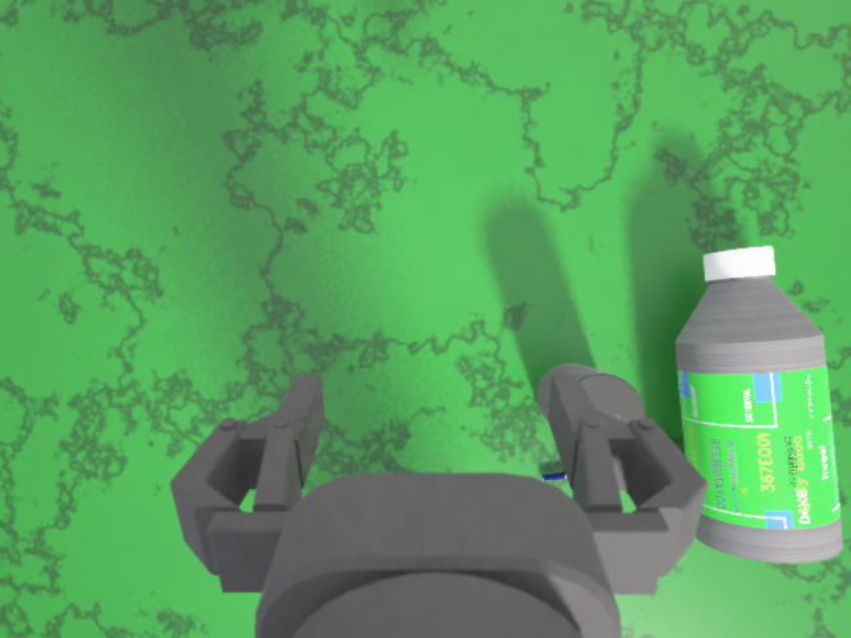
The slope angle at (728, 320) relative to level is 52°.
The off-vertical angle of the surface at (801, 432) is 83°.
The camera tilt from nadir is 2°.
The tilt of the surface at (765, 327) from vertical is 55°.
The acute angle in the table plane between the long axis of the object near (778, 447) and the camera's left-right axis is 85°.
